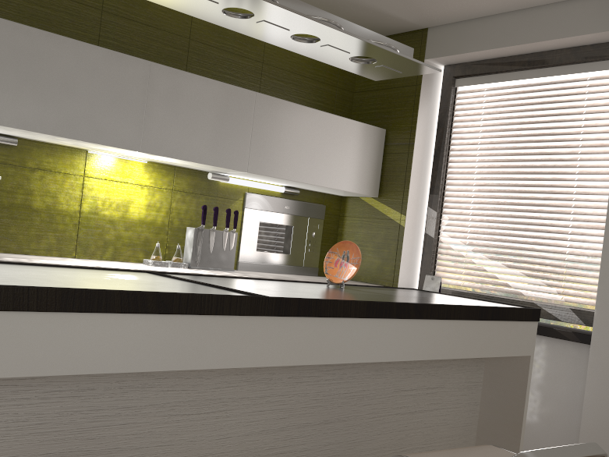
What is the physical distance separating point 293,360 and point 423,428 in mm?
1020

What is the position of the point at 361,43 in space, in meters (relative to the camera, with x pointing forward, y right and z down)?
(2.37, 0.19, -0.63)

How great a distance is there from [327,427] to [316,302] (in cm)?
61

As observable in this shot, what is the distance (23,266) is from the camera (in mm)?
2008

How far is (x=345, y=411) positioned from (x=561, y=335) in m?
1.48

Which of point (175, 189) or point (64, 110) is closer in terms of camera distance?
point (64, 110)

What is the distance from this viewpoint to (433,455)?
1.95m

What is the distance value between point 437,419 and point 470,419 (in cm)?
24

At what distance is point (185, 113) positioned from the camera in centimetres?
340

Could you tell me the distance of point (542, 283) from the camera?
3772 mm

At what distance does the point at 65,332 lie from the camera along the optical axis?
1503 millimetres

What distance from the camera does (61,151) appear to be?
333cm

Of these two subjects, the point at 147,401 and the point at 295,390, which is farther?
the point at 295,390

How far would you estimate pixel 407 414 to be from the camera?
2681 mm

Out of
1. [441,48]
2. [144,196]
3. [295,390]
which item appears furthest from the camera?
[441,48]

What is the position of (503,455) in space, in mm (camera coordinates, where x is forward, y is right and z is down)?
(2042, 583, 665)

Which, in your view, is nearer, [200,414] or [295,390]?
[200,414]

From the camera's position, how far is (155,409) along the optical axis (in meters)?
1.91

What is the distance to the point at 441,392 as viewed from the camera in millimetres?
2822

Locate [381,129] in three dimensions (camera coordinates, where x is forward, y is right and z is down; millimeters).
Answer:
(4388, 481, -617)

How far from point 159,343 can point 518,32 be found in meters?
2.95

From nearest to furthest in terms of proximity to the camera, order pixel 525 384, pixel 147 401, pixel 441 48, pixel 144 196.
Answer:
pixel 147 401, pixel 525 384, pixel 144 196, pixel 441 48

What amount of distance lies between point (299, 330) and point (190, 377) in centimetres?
35
